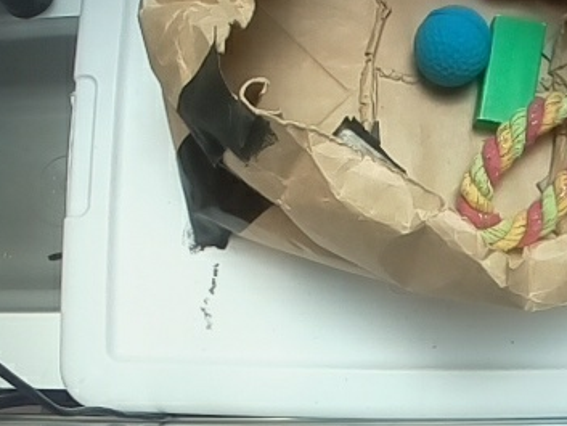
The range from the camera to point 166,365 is 29.7cm.
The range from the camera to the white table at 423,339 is 27.7cm.
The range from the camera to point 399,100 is 31.3cm.
